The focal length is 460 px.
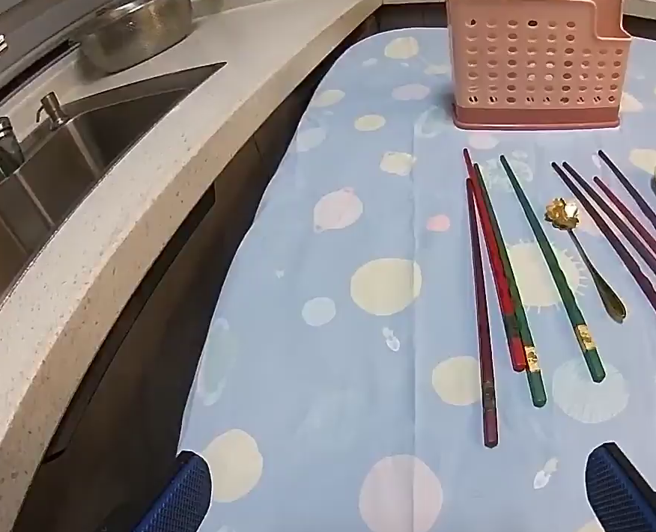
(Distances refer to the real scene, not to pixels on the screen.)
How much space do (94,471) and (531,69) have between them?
20.57 inches

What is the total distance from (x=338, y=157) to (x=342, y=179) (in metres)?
0.039

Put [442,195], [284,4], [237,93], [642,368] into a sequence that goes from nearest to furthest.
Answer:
[642,368] < [442,195] < [237,93] < [284,4]

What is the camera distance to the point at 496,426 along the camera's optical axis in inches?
9.12

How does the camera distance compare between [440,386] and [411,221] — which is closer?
[440,386]

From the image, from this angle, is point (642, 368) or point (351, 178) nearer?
point (642, 368)

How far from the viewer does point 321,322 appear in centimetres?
31.5

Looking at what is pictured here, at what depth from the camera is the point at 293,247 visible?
0.376 meters

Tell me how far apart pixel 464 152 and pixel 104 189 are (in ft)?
1.141

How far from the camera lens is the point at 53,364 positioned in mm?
278

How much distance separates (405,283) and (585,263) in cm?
13.3

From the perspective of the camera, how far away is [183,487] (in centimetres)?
9.1

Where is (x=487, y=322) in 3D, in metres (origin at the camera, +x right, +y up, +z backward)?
(0.102, -0.036, -0.281)

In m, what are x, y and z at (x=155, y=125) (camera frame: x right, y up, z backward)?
(-0.202, 0.164, -0.492)

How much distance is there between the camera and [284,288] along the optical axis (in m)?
0.345

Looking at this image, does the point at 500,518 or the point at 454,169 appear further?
the point at 454,169

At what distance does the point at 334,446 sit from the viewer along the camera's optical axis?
0.820 feet

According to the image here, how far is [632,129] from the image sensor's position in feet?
1.317

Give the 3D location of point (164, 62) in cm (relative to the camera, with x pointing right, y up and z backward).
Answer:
(-29.3, 35.7, -71.6)

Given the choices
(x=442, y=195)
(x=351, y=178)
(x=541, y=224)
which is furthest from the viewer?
(x=351, y=178)

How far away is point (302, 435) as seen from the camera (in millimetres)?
260

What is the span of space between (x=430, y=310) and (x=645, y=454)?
16.7 centimetres

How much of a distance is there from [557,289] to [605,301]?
0.115 ft
